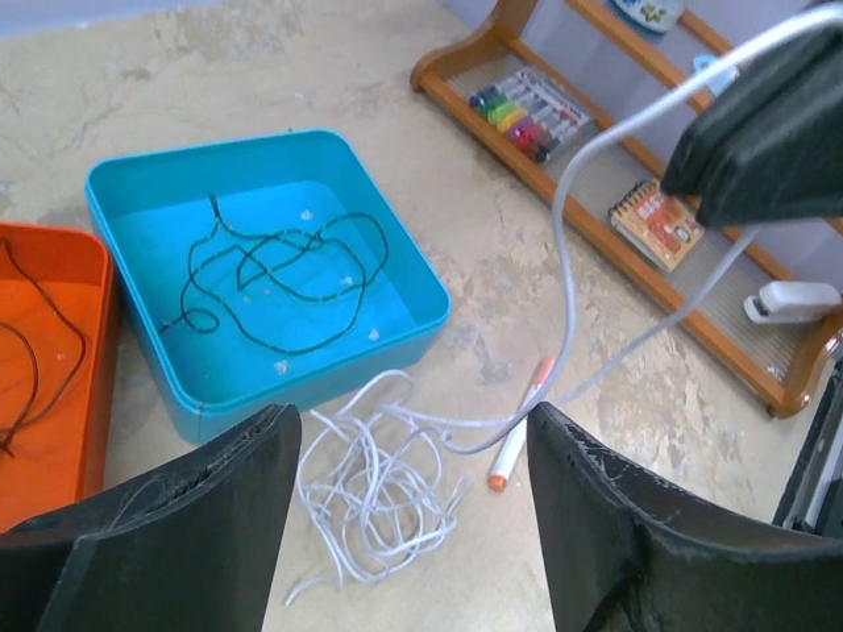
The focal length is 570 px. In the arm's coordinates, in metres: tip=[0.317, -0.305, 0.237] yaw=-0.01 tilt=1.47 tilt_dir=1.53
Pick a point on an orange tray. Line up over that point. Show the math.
Orange tray: at (30, 481)
Where the gripper would land: (295, 585)
Offset right in the image ~ -0.145 m
Offset up in the image ~ 0.038 m
Image right, in the arm's axes = (cos(yaw), sin(yaw)) = (cos(-0.01), sin(-0.01)) = (1.000, -0.010)
Image up, in the arm's axes = (-sin(yaw), cos(yaw)) = (0.010, 1.000)
Move = offset right * image right + offset up * image up = -0.145 * (1.000, -0.010) + 0.038 * (0.010, 1.000) = (-0.145, 0.039) m
Target = tip + move = (0.317, -0.305) + (-0.145, 0.039) = (0.172, -0.266) m
Distance to move = sqrt((-0.145)**2 + 0.039**2) = 0.150 m
Lined up before moving (within 0.02 m)? 0.150 >= 0.02, so no
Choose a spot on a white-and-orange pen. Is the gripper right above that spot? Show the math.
White-and-orange pen: at (503, 464)
Where the gripper would land: (295, 585)
Offset right in the image ~ 0.130 m
Offset up in the image ~ 0.086 m
Image right, in the arm's axes = (cos(yaw), sin(yaw)) = (cos(-0.01), sin(-0.01)) = (1.000, -0.010)
Image up, in the arm's axes = (-sin(yaw), cos(yaw)) = (0.010, 1.000)
Move = offset right * image right + offset up * image up = 0.130 * (1.000, -0.010) + 0.086 * (0.010, 1.000) = (0.131, 0.085) m
Target = tip + move = (0.317, -0.305) + (0.131, 0.085) = (0.448, -0.220) m
Distance to move = sqrt(0.131**2 + 0.085**2) = 0.156 m
Lined up (within 0.02 m)? 0.156 >= 0.02, so no
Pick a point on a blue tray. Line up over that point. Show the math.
Blue tray: at (286, 181)
Where the gripper would land: (295, 585)
Offset right in the image ~ -0.056 m
Offset up in the image ~ 0.297 m
Image right, in the arm's axes = (cos(yaw), sin(yaw)) = (cos(-0.01), sin(-0.01)) = (1.000, -0.010)
Image up, in the arm's axes = (-sin(yaw), cos(yaw)) = (0.010, 1.000)
Move = offset right * image right + offset up * image up = -0.056 * (1.000, -0.010) + 0.297 * (0.010, 1.000) = (-0.053, 0.298) m
Target = tip + move = (0.317, -0.305) + (-0.053, 0.298) = (0.264, -0.007) m
Distance to move = sqrt((-0.053)**2 + 0.298**2) = 0.303 m
Lined up before moving (within 0.02 m)? 0.303 >= 0.02, so no
